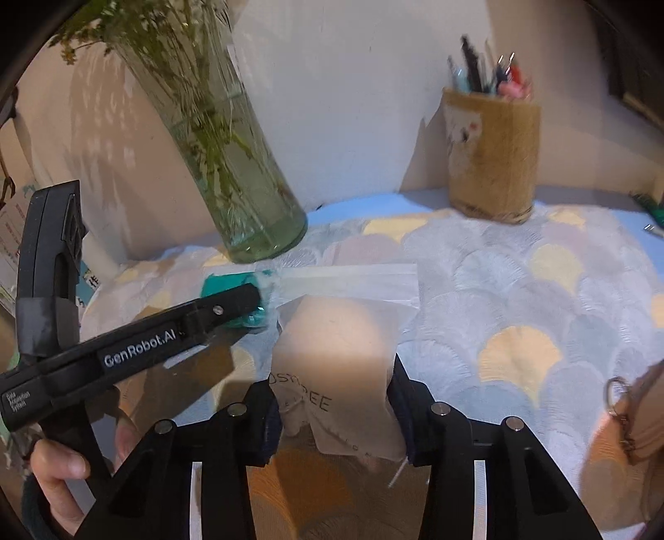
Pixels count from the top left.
### What's the camera depth reading for the scallop-patterned cloth at (x=518, y=290) (cm)? Leave out the unit.
14.0

### Compare the depth of the tan pen holder at (x=491, y=153) and the spot at pixel (x=427, y=141). Which is farther?
spot at pixel (x=427, y=141)

### Does the spot at pixel (x=274, y=104) sit beyond the 10 cm mark from the camera? (Y/N)
Y.

